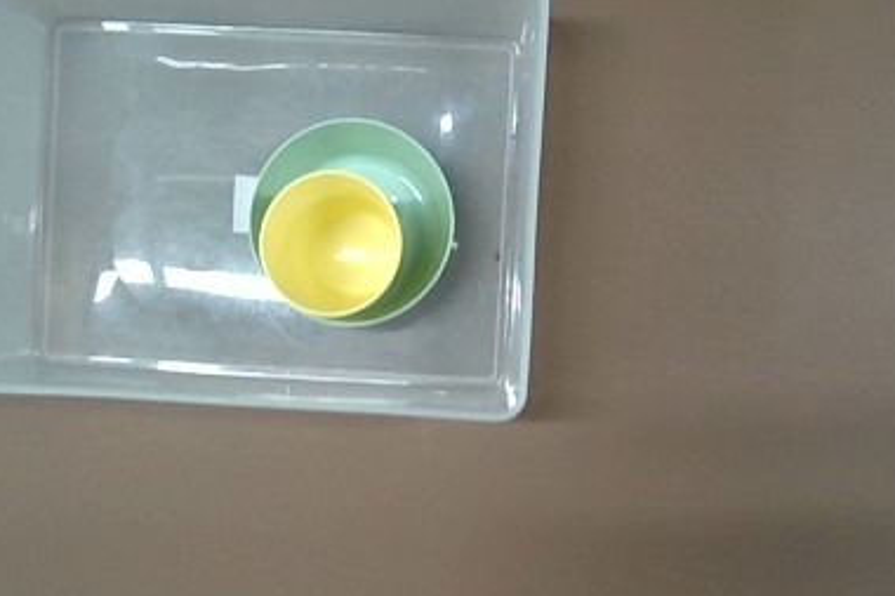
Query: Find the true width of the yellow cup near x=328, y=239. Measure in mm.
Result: roughly 78 mm
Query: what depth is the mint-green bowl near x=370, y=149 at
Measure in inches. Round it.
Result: roughly 22 in
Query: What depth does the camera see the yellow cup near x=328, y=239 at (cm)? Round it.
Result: roughly 51 cm
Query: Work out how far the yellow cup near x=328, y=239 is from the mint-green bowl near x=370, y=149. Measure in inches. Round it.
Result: roughly 3 in
